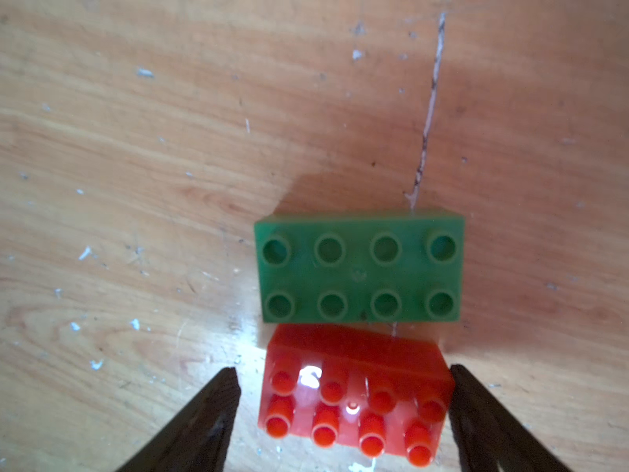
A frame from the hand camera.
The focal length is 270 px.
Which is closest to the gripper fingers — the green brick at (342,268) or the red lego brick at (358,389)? The nearer one: the red lego brick.
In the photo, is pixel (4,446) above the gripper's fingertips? No.
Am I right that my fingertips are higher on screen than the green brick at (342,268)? No.
